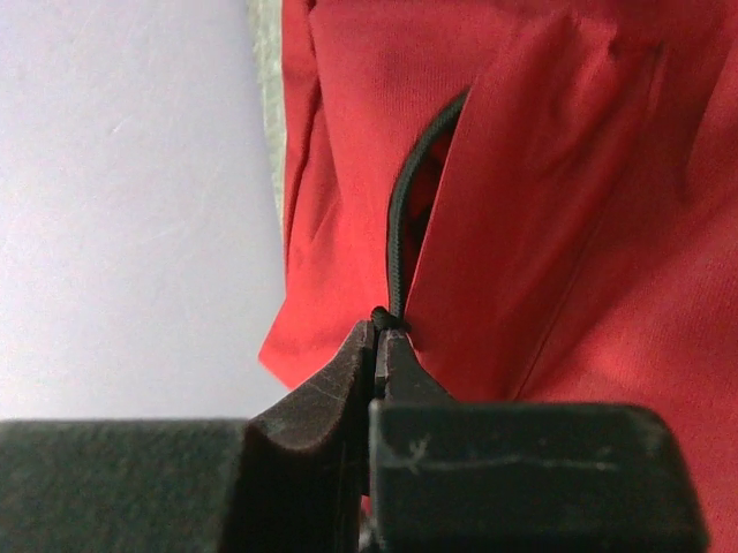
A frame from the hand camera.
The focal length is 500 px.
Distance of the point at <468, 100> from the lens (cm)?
14.9 centimeters
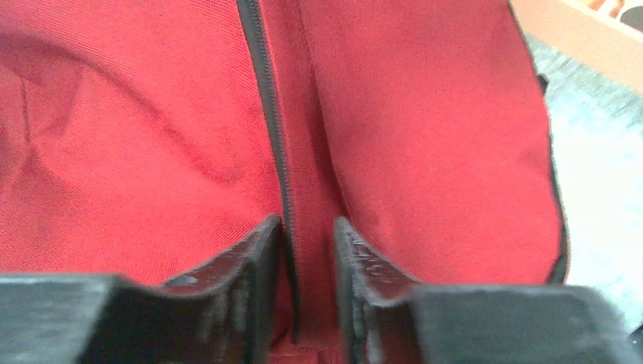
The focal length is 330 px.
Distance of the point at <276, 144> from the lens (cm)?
14.9 centimeters
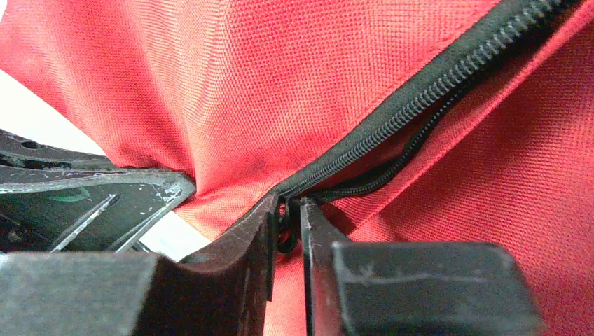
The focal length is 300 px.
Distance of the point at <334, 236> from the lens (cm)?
9.2 centimeters
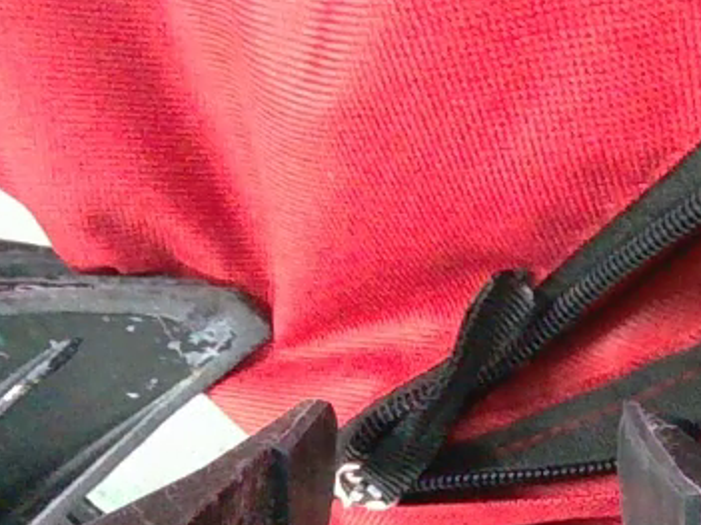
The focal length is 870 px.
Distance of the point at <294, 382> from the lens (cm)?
18.7 centimeters
